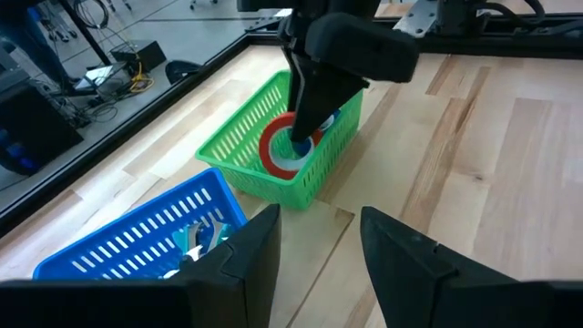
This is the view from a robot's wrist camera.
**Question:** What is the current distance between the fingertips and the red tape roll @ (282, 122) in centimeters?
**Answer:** It's 16.0 cm.

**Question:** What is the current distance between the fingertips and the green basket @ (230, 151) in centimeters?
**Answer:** It's 21.3 cm.

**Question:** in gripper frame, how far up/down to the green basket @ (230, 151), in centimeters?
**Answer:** It's 3.4 cm down in the gripper's frame.

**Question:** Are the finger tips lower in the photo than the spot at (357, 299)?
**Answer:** No.

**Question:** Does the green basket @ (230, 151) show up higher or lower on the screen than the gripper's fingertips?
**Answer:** The green basket @ (230, 151) is higher in the photo.

